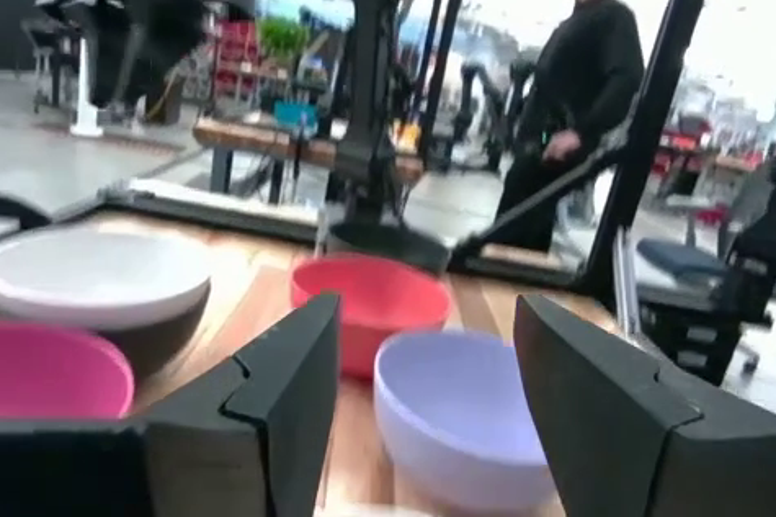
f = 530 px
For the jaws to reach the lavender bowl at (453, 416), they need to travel 3.7 centimetres right, 21.2 centimetres down and 22.6 centimetres forward.
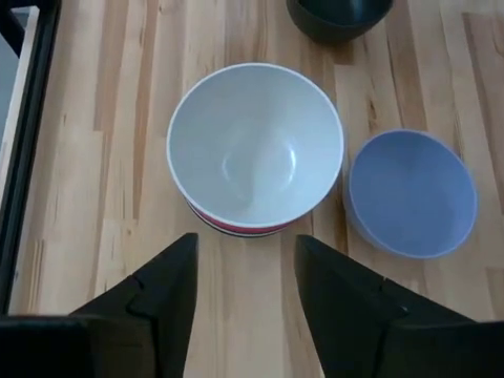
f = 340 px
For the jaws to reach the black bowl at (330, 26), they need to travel 12.9 centimetres right, 10.7 centimetres up and 39.0 centimetres forward.
